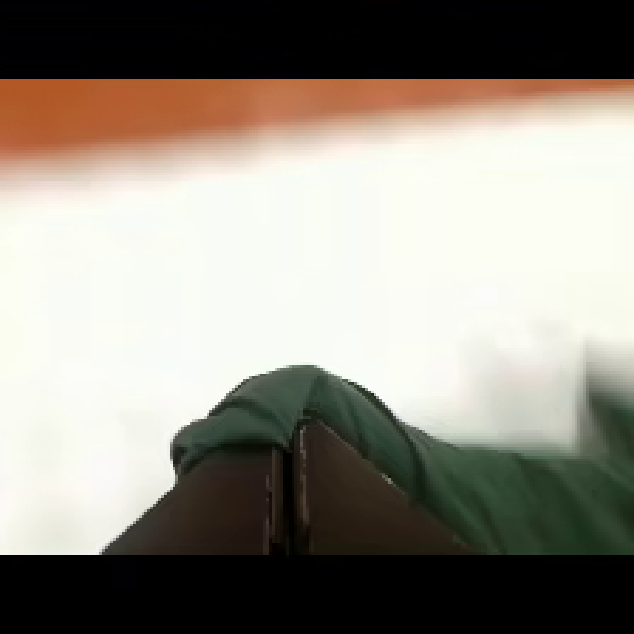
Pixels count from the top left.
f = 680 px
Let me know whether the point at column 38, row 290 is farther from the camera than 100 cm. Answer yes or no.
no

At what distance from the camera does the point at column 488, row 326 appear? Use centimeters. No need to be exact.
64 cm

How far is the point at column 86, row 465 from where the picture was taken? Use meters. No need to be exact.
0.54 m

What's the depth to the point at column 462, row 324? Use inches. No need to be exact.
25 in

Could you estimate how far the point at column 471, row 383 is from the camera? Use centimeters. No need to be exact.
61 cm

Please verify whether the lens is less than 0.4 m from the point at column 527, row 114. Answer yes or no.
no

